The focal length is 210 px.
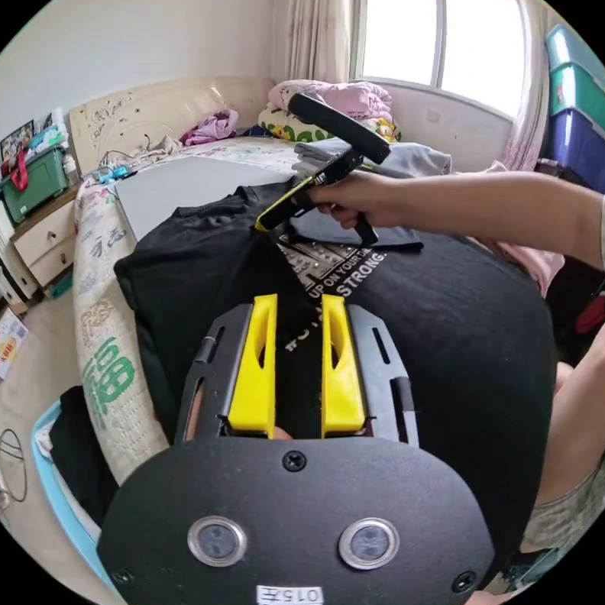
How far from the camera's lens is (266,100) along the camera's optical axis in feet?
5.133

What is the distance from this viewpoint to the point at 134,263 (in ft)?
0.916

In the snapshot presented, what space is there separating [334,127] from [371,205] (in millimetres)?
99

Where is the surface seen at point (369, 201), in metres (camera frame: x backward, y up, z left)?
(-0.221, 0.114, -0.077)

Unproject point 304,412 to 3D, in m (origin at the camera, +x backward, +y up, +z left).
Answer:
(-0.158, -0.088, -0.002)

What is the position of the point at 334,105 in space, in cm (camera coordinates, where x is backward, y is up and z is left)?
(-95.0, 118.9, -19.8)

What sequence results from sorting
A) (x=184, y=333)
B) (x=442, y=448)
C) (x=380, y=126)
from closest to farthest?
(x=442, y=448) → (x=184, y=333) → (x=380, y=126)

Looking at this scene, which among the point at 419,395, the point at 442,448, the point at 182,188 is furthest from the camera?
the point at 182,188

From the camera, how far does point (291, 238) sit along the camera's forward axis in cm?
33.2

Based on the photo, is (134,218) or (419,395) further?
(134,218)

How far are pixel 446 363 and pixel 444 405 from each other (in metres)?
0.047

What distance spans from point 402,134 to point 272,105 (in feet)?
3.485

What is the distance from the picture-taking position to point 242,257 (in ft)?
0.955

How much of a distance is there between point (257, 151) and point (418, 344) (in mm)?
1175

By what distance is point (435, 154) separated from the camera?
0.437 metres

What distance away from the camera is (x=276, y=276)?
0.269m

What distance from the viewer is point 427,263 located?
0.997 ft

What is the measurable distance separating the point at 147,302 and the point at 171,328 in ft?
0.214

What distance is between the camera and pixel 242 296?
0.245 m

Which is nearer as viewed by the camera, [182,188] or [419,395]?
[419,395]

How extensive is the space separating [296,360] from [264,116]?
1871 mm

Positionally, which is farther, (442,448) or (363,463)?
(442,448)

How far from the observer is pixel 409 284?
10.63 inches
